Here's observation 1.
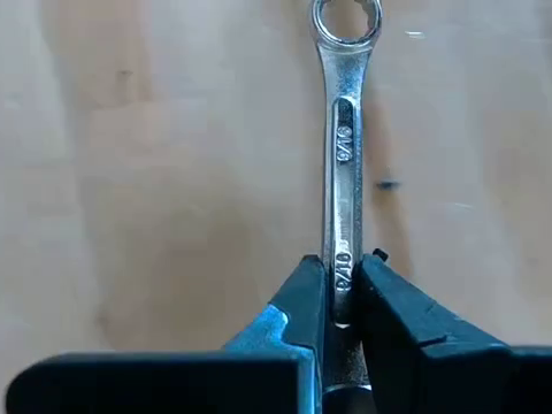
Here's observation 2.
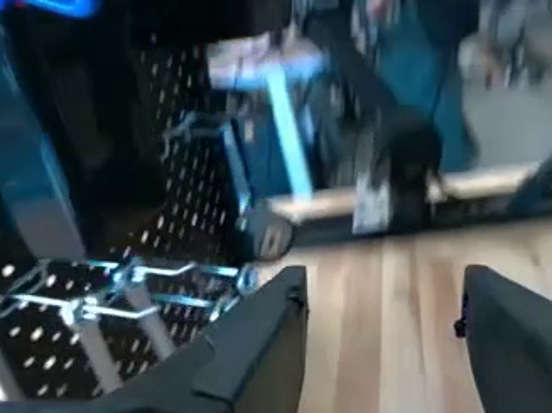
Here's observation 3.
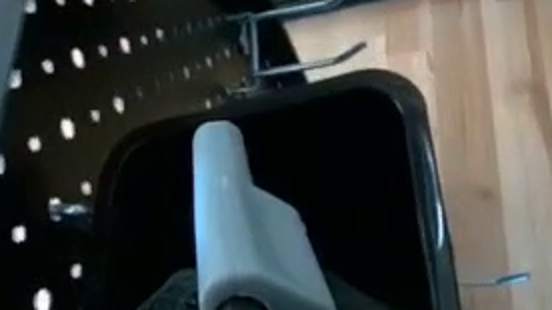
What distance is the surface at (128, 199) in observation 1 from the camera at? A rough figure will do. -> That's 119 mm.
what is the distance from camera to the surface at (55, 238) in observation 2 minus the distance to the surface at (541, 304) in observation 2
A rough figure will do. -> by 237 mm
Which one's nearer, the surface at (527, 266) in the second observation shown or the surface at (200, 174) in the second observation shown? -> The surface at (200, 174) in the second observation shown is the nearer one.
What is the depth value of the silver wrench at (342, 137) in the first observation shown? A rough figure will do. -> About 110 mm from the camera.
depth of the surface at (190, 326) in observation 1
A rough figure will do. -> Estimated at 117 mm.
